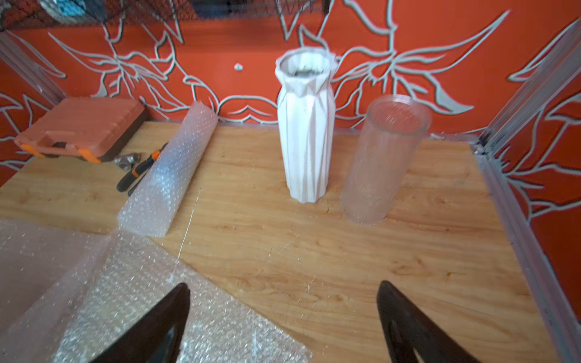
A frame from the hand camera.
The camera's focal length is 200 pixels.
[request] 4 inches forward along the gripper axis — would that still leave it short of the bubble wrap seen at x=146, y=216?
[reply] Yes
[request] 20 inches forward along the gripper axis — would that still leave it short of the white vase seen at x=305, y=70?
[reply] No
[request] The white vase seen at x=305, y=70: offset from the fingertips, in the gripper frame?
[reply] Right by 1.0 inches, up by 3.4 inches and forward by 9.2 inches
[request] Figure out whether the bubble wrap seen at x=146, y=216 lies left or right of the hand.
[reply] Left
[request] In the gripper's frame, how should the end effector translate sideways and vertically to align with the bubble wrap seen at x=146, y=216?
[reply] Left by 9.7 inches and down by 5.2 inches
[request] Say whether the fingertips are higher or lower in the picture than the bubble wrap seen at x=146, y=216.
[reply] Lower
